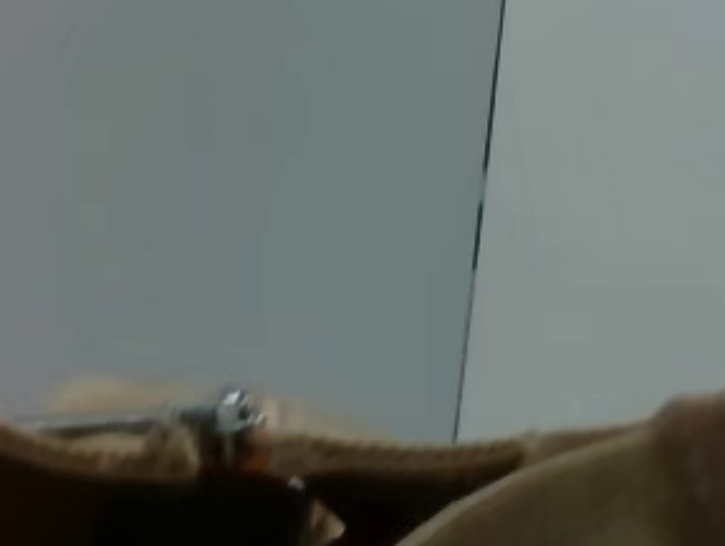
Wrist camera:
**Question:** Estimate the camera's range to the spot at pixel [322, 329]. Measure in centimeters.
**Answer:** From where the picture was taken, the spot at pixel [322, 329] is about 91.3 cm away.

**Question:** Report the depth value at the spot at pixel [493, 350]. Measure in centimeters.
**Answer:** The depth of the spot at pixel [493, 350] is 102.2 cm.

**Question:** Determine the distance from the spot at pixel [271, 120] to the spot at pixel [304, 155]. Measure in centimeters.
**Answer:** The 3D distance between the spot at pixel [271, 120] and the spot at pixel [304, 155] comes to 3.5 cm.

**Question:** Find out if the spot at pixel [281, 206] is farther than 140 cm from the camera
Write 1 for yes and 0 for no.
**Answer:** 0

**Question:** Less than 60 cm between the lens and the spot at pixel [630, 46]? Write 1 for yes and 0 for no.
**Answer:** 0

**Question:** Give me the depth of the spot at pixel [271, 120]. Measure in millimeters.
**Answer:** Relative to the camera, the spot at pixel [271, 120] sits at a depth of 873 mm.

